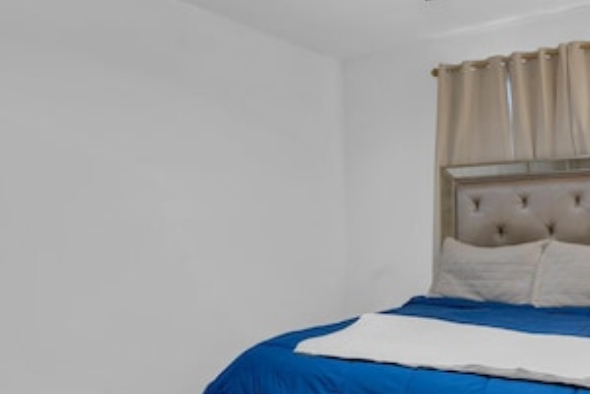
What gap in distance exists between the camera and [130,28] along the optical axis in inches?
124

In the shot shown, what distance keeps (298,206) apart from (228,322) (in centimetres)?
92

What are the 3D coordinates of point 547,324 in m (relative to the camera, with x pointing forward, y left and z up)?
(2.05, -1.00, -0.51)

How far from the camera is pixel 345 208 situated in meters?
4.21

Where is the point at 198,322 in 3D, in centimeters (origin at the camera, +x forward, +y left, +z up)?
(331, 50, -71)

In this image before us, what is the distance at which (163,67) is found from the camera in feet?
10.7

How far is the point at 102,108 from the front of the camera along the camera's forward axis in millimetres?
3013

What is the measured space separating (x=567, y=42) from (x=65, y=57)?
2628mm

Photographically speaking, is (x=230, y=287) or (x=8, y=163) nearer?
(x=8, y=163)

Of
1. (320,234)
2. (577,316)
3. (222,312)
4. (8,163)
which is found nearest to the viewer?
(577,316)

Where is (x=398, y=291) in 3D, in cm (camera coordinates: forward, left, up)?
(383, -74, -66)

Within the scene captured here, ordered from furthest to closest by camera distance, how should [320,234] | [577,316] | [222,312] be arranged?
[320,234], [222,312], [577,316]

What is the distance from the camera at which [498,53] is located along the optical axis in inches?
135

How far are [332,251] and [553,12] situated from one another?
2.18 metres

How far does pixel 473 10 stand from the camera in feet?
10.6

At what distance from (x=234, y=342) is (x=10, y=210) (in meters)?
1.38

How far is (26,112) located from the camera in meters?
2.77

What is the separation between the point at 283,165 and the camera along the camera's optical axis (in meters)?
3.83

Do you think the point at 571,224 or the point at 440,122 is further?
the point at 440,122

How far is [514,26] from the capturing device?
11.0ft

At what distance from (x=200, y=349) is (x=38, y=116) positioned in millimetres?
1436

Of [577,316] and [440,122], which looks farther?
[440,122]

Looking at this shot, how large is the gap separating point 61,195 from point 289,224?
1.42 meters
